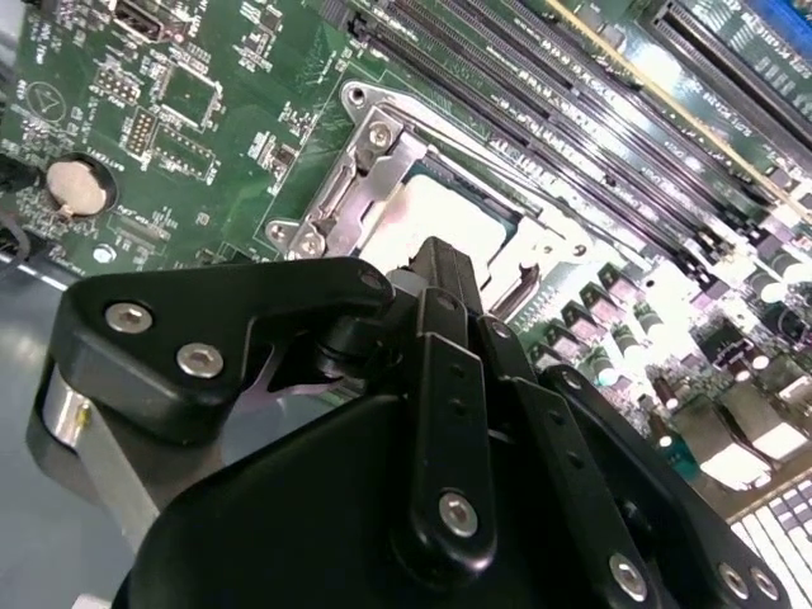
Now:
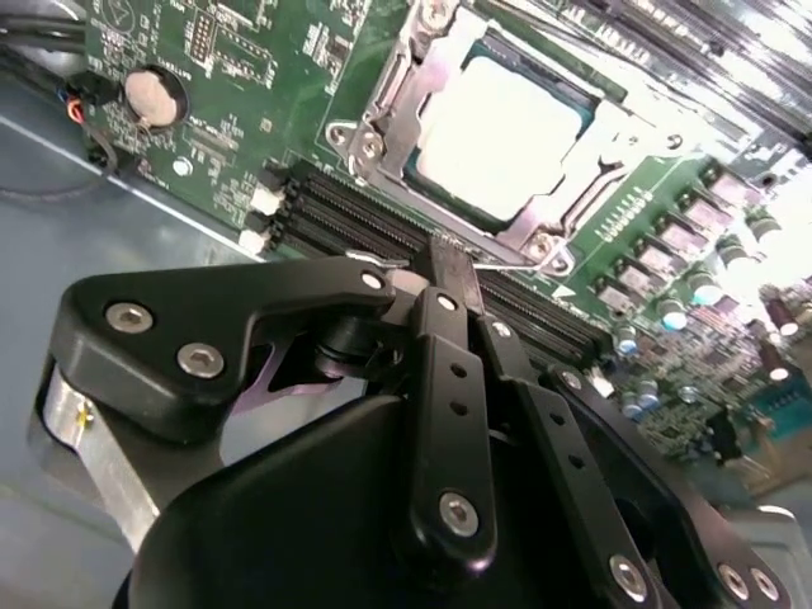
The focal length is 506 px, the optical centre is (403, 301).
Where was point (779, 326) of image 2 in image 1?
[664, 401]
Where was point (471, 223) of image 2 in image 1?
hidden
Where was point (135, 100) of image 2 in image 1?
[57, 188]
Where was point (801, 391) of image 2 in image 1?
[682, 454]
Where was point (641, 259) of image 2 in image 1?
[554, 347]
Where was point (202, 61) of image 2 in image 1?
[138, 155]
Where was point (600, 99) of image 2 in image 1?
[522, 215]
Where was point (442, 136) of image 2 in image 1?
[383, 239]
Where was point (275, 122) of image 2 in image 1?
[213, 216]
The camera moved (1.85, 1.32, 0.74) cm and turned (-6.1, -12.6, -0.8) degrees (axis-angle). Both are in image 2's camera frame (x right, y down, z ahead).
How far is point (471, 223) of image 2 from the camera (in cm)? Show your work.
Same point in image 1: hidden, so can't triangulate
Depth ≈ 18.2 cm
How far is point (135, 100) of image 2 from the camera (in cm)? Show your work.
Same point in image 1: (57, 188)
Lens distortion: small
Corrected for the turn = (57, 188) rotated by (6.1, 12.6, 0.8) degrees = (196, 142)
Parallax in x = 196 − 135 = 61 px
Pixels from centre = 196 − 403 = -207 px
Depth = (focal length × move right − pixels from centre × move ahead) / parallax = (506 × 1.85 − (-207) × 0.74) / 61 = (936.1 − (-153.18)) / 61 = 1089.28 / 61 = 17.9 cm
